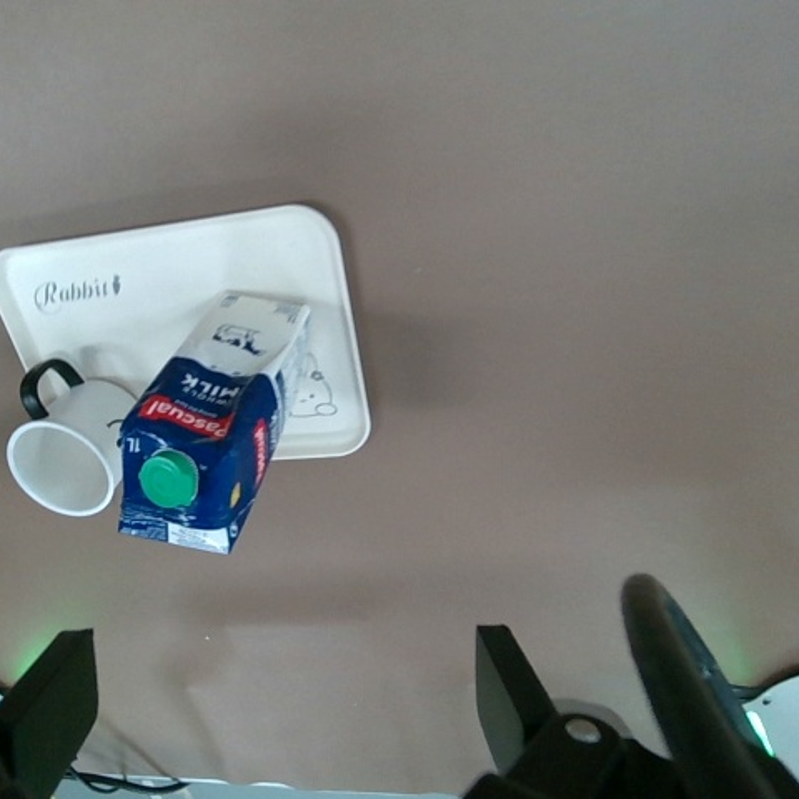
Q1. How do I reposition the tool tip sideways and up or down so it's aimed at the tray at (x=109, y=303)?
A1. 0.172m to the left, 0.098m up

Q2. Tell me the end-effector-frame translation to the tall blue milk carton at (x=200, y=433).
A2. 0.059m to the left, 0.018m up, 0.205m forward

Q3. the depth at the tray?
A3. 0.548m

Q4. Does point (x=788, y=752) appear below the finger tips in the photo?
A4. yes

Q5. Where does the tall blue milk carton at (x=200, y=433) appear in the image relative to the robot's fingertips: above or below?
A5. above

